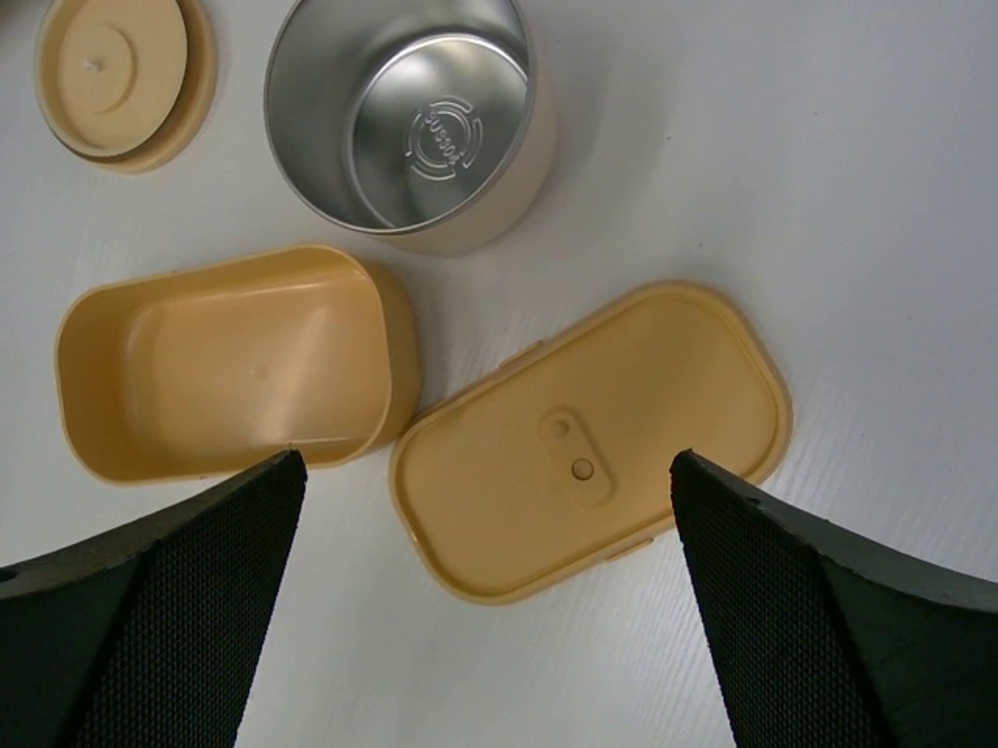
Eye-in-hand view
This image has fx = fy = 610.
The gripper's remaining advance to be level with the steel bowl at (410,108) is 21.0 cm.
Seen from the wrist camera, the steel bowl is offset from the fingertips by 3.8 cm left.
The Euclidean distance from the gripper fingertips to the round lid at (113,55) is 34.7 cm.
